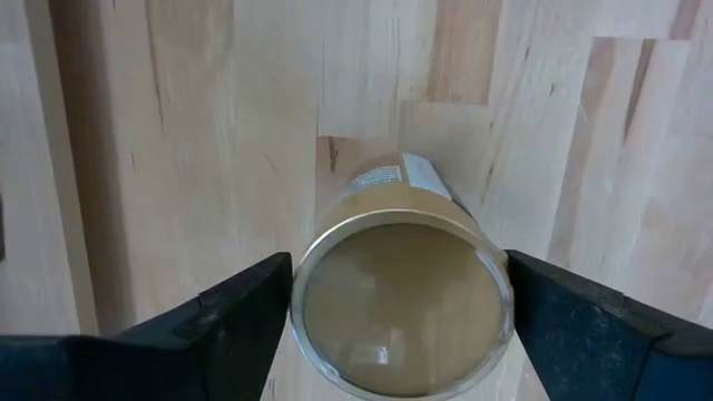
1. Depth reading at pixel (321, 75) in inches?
7.3 in
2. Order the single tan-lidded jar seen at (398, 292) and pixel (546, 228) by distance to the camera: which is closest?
the single tan-lidded jar seen at (398, 292)
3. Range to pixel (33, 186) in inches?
6.6 in
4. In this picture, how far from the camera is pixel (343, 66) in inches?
7.2 in
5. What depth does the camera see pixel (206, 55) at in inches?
7.4 in
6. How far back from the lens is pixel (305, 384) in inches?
9.5 in
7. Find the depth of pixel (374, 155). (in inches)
7.7 in
